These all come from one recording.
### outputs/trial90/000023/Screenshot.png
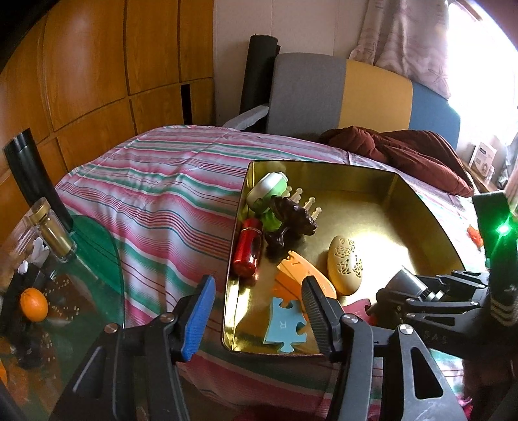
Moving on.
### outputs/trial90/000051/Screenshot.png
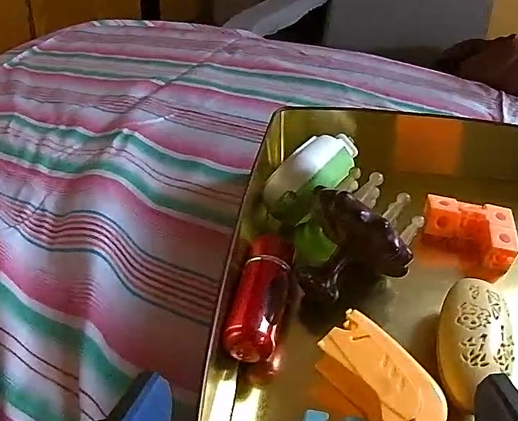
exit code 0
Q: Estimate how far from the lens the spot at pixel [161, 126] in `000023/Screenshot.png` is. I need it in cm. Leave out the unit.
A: 87.1
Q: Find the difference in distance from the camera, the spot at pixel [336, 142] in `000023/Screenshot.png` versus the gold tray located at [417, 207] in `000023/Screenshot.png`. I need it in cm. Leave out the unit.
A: 26.4
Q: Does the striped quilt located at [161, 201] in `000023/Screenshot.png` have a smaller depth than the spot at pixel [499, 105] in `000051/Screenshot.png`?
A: Yes
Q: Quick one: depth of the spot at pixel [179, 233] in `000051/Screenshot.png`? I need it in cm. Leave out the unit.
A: 29.6
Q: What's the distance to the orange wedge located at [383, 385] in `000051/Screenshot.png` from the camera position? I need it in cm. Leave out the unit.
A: 16.7
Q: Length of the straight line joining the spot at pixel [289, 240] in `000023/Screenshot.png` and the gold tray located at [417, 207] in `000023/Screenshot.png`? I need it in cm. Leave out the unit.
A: 22.1
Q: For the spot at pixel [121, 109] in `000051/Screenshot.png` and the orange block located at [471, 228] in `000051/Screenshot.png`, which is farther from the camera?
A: spot at pixel [121, 109] in `000051/Screenshot.png`
